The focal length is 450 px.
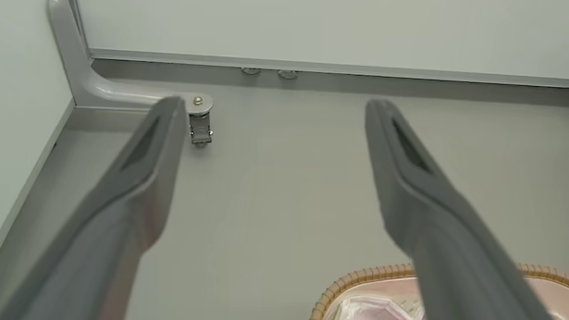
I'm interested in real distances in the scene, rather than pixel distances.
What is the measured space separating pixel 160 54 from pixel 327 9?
1.022ft

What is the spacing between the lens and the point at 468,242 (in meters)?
0.08

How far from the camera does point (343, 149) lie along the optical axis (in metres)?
0.78

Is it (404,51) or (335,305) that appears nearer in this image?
(335,305)

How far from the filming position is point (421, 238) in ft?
0.29

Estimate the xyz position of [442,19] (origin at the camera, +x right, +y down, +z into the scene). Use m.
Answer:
(0.265, -0.236, 0.745)

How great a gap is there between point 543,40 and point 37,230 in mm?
864

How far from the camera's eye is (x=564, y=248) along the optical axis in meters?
0.67

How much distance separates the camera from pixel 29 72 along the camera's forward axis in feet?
1.80

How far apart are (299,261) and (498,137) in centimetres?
45.3

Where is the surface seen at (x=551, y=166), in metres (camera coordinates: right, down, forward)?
(0.457, 0.009, 0.784)

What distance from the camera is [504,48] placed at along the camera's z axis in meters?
0.78

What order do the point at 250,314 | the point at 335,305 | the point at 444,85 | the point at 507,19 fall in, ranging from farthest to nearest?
the point at 444,85 → the point at 507,19 → the point at 250,314 → the point at 335,305

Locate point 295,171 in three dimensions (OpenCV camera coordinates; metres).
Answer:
(0.019, 0.017, 0.738)

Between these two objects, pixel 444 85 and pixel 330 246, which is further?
pixel 444 85

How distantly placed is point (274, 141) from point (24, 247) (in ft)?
1.35

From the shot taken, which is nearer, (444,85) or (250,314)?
(250,314)

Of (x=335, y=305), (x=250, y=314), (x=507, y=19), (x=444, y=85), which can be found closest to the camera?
(x=335, y=305)

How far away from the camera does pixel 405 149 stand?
0.10 m

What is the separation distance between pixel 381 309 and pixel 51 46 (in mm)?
545

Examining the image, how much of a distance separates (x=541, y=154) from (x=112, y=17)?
786mm

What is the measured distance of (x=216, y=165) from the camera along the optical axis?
0.73m

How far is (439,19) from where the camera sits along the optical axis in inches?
29.32
